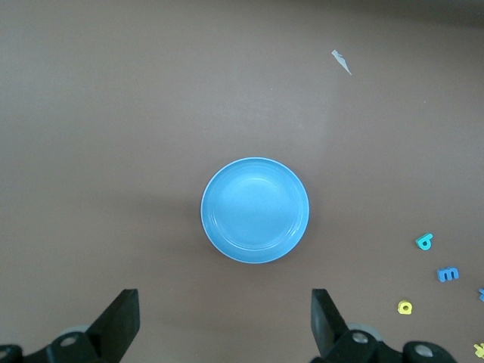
Prompt: I'm curious how wide the blue plate at (254,212) is. Answer in centimetres. Number only.
Response: 19.6

Prompt: Depth reading at the blue plate at (254,212)? Answer in centimetres. Number only.
Response: 55.3

